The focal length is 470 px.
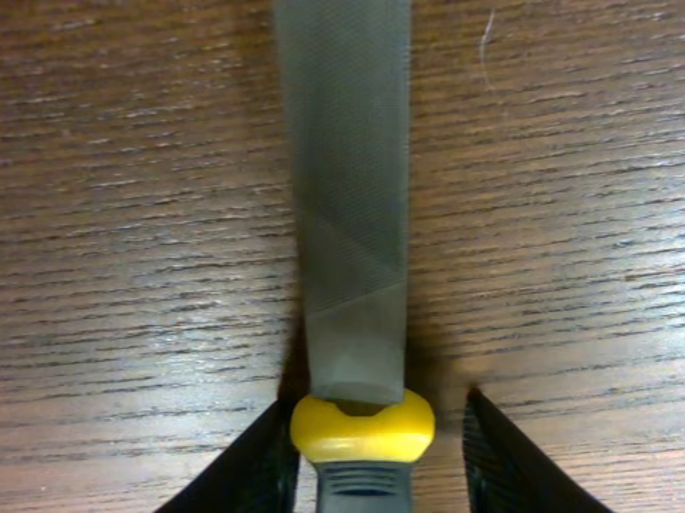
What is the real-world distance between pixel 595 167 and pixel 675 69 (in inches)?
0.63

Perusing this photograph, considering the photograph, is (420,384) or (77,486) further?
(77,486)

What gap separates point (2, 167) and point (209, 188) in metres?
0.031

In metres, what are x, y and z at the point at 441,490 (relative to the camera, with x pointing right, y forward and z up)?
(0.023, 0.105, -0.055)

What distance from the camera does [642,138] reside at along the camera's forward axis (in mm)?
63

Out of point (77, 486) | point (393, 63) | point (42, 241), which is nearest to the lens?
point (393, 63)

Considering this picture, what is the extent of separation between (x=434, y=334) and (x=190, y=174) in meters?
0.049

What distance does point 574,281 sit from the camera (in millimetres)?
76

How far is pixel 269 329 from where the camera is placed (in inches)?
3.38

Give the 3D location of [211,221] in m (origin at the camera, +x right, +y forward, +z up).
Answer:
(-0.021, 0.076, 0.006)

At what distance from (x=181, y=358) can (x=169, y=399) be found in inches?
0.48

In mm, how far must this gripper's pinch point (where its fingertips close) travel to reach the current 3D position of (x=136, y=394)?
50

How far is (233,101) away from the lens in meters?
0.067

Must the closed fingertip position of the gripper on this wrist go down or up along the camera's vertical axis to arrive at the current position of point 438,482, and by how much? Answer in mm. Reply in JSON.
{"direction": "down", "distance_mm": 18}

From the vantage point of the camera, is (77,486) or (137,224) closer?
(137,224)

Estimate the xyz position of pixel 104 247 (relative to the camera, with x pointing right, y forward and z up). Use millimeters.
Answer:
(-39, 80, 2)

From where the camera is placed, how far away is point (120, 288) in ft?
0.276

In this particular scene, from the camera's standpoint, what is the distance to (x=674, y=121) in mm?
61

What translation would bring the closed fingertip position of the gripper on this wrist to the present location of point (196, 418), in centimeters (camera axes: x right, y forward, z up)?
(-3.8, 0.4, 0.0)

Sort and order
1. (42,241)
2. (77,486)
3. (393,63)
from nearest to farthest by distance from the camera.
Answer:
1. (393,63)
2. (42,241)
3. (77,486)

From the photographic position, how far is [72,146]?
0.072 meters

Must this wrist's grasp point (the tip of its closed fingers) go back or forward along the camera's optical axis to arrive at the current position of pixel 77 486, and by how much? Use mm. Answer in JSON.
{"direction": "forward", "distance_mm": 19}

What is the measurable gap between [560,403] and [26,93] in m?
0.105

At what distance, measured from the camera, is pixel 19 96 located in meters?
0.069

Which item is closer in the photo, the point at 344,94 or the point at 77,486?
the point at 344,94

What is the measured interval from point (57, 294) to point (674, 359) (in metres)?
0.114

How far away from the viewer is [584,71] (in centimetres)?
6.0
